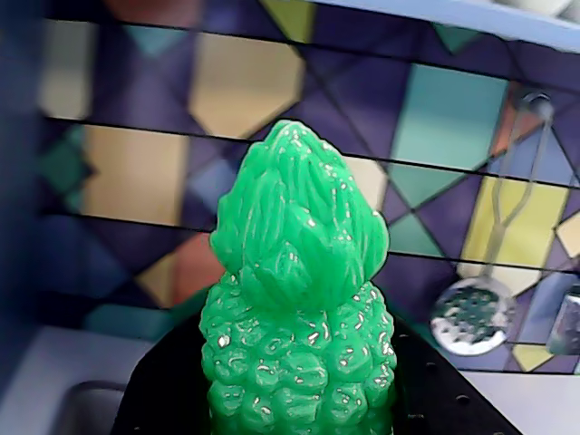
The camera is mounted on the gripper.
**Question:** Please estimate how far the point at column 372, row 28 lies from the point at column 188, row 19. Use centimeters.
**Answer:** My estimate is 8.8 cm.

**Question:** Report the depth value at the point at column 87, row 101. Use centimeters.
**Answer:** Depth: 29.3 cm.

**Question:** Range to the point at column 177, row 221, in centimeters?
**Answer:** About 32.3 cm from the camera.

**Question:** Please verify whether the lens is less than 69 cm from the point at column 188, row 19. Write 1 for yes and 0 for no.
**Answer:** 1

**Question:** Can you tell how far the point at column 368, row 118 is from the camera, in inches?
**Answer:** Somewhere near 11.8 in.

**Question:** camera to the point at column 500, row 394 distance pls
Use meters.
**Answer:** I'd say 0.380 m.

